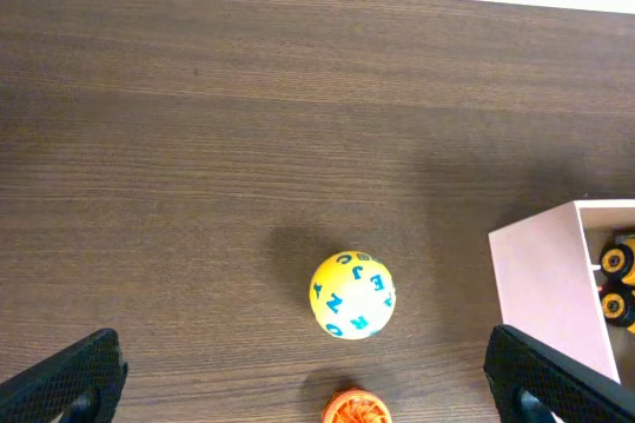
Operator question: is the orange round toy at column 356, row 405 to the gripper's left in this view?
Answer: Nope.
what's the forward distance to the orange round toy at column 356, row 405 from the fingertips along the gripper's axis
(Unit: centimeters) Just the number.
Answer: 12.4
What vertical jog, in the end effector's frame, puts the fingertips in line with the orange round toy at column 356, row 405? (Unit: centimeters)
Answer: 18.6 down
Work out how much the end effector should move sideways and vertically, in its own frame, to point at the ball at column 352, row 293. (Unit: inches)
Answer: 1.2 to the right / 3.9 down
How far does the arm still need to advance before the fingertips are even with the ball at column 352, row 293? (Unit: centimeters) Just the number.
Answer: 14.7
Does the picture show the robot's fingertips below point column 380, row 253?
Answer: Yep.
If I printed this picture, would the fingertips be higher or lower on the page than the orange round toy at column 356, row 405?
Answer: Higher.
